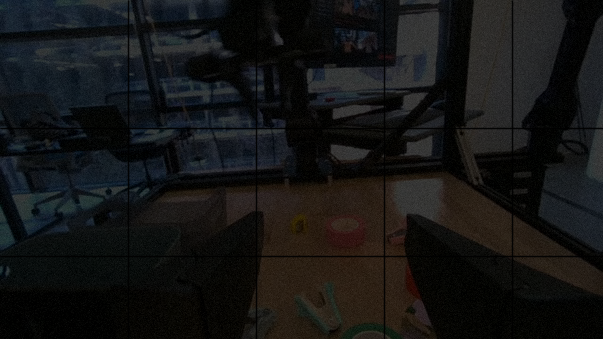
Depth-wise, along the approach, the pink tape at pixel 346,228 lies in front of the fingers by 33.1cm.
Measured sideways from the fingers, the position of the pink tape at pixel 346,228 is 5.5cm right.
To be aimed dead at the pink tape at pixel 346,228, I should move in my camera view down.
